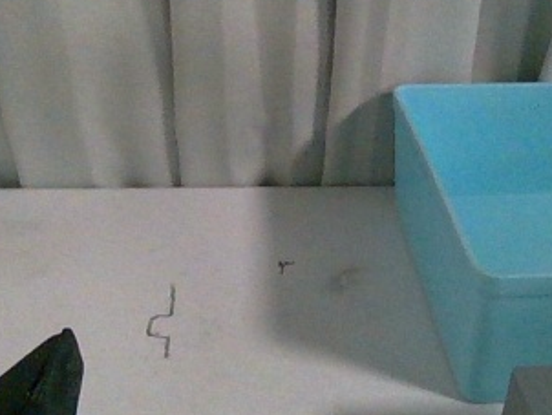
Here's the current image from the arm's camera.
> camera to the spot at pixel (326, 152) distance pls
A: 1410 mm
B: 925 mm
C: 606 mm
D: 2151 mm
C
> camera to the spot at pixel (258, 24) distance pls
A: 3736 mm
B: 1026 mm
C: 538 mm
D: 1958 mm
C
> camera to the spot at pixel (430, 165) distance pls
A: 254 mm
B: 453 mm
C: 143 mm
B
